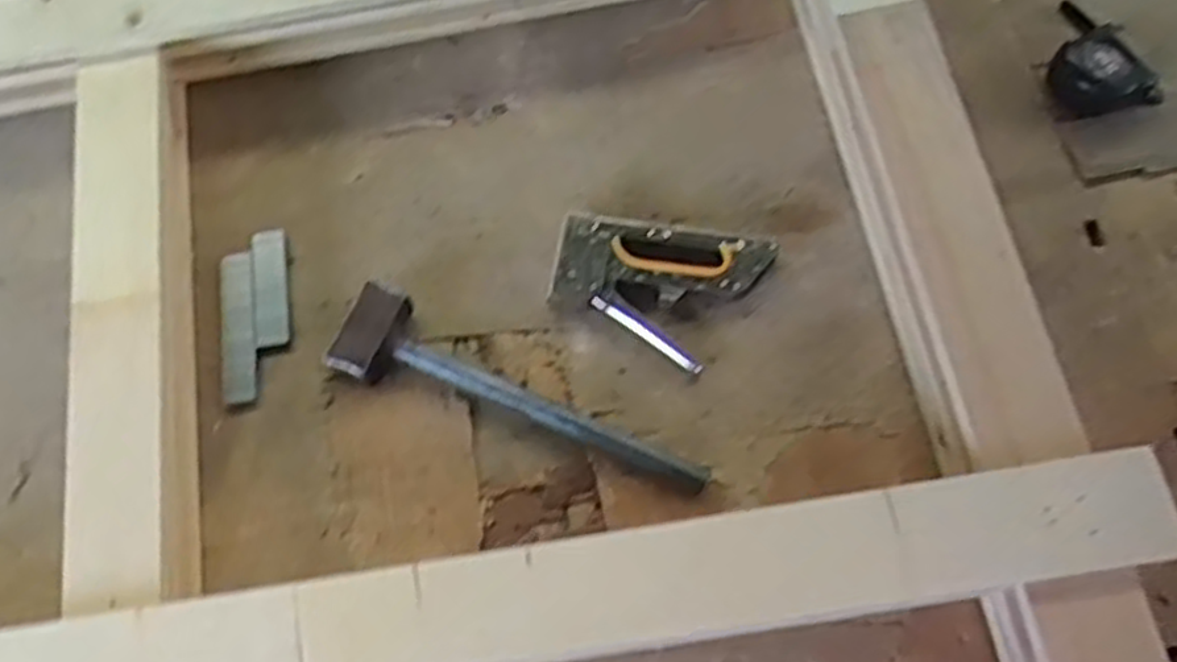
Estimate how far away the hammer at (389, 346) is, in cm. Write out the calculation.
Edge pixels: (343, 322), (708, 483)
Physical size parallel to the image plane ≈ 31.5 cm
Apparent size = √((708 - 343)² + (483 - 322)²) = 399 px
Focal length ≈ 930 px
Distance from the camera = focal length · physical size / apparent size = 930 · 31.5 / 399 = 73.4 cm
